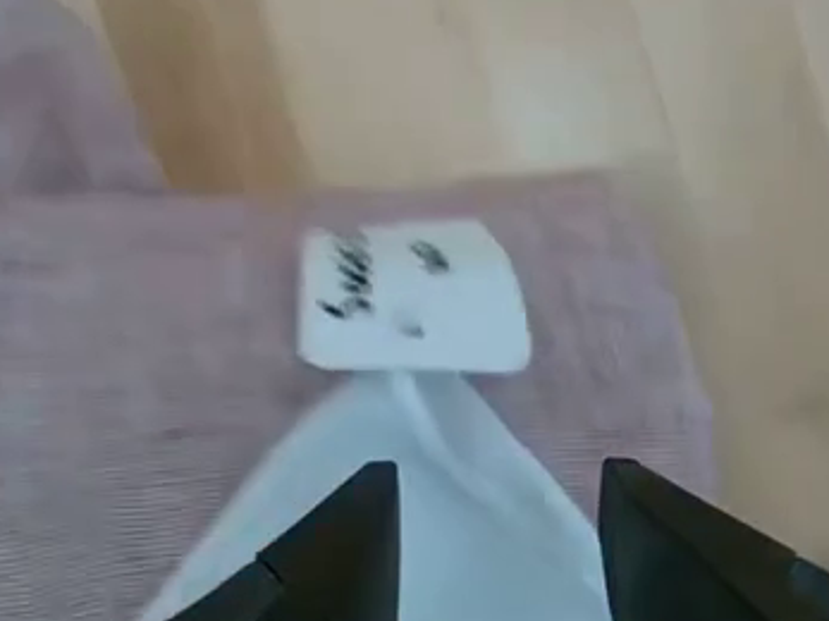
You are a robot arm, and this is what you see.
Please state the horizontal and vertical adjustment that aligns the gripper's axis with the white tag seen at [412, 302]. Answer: Left: 1.2 centimetres / up: 2.0 centimetres.
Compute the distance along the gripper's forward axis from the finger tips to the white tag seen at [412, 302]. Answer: 2.8 centimetres.
